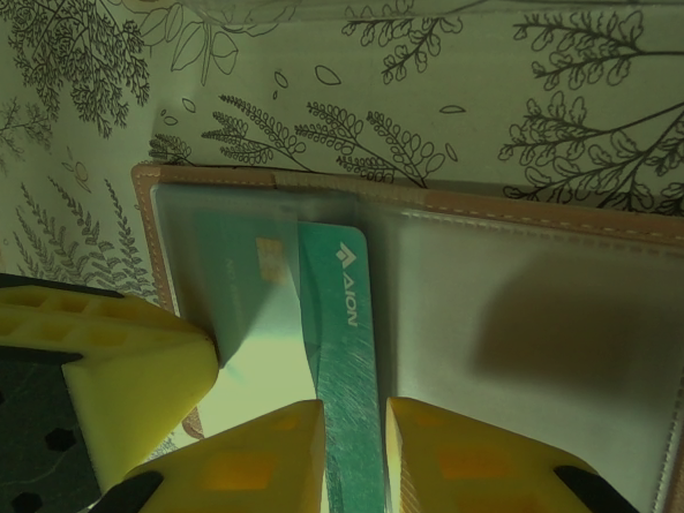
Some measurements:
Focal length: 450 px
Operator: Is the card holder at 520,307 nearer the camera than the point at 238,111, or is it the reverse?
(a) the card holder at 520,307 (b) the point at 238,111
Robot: (a) the card holder at 520,307
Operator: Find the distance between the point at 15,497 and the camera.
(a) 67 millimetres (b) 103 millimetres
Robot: (b) 103 millimetres
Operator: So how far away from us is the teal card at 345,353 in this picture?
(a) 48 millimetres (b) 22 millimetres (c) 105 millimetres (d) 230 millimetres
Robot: (c) 105 millimetres
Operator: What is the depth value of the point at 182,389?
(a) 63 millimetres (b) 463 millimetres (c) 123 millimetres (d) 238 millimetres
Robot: (c) 123 millimetres
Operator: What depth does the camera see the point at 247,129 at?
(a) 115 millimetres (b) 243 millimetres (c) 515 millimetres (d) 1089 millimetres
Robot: (a) 115 millimetres
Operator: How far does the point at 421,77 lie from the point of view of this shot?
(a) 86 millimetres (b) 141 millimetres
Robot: (a) 86 millimetres
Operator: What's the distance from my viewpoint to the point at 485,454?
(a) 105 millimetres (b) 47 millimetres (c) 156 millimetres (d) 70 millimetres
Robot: (d) 70 millimetres
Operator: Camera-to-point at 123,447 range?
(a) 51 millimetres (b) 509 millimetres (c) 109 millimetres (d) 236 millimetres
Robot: (c) 109 millimetres
